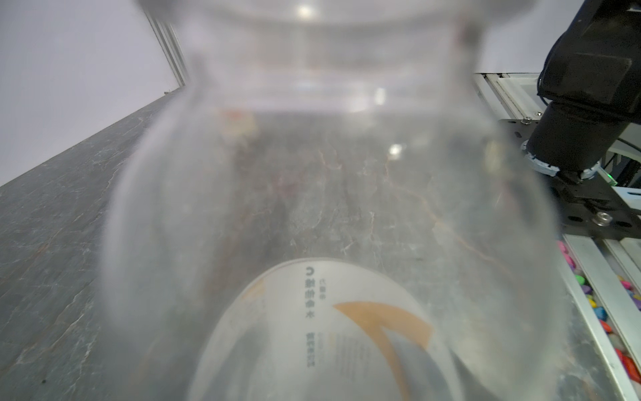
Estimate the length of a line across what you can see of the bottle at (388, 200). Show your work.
Actual size ≈ 50.5 cm
Endpoints: (112, 200), (548, 200)
Size in the image = 548 − 112 = 436 px
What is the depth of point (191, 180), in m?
0.31
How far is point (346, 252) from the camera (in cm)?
20.9
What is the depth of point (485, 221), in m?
0.22
